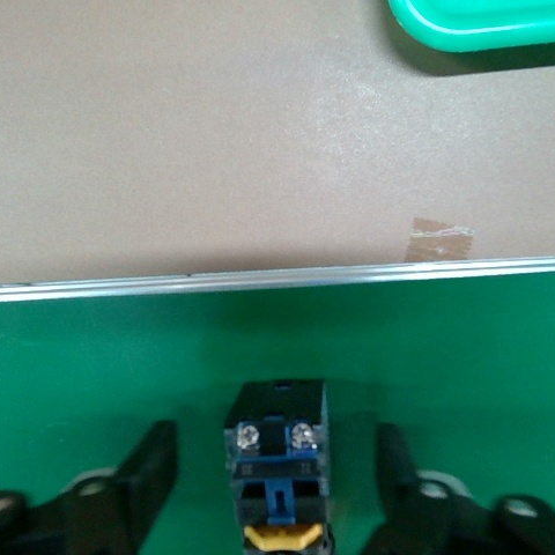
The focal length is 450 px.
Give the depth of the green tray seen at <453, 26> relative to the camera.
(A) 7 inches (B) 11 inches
(A) 7 inches
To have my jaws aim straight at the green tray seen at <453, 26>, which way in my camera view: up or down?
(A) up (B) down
(A) up
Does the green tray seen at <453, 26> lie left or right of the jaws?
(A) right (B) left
(A) right
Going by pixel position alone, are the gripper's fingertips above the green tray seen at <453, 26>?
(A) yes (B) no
(B) no
